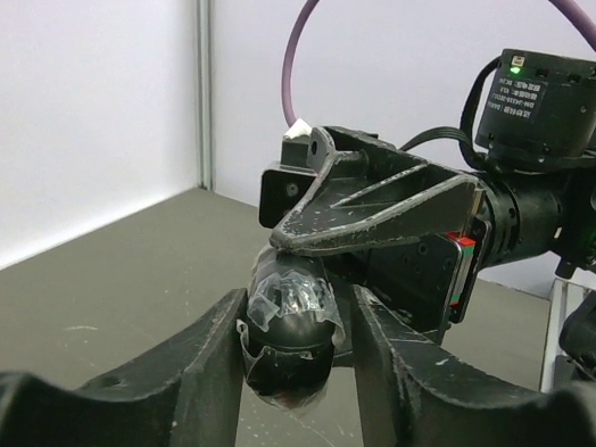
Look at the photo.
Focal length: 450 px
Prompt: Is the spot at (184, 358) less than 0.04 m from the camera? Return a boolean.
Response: False

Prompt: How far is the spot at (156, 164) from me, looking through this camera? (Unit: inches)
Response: 35.2 in.

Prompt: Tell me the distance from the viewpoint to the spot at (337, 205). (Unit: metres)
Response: 0.164 m.

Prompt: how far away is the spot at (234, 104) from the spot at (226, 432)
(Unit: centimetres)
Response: 86.7 cm.

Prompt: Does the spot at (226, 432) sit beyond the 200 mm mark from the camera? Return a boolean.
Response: False

